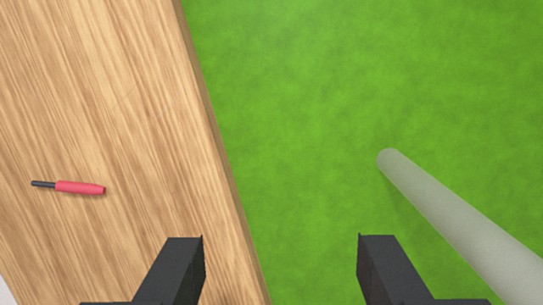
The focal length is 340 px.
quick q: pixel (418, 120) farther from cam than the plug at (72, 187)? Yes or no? yes
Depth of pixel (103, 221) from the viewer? 24.1 cm
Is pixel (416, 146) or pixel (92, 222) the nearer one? pixel (92, 222)
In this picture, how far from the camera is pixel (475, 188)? 121.3 cm
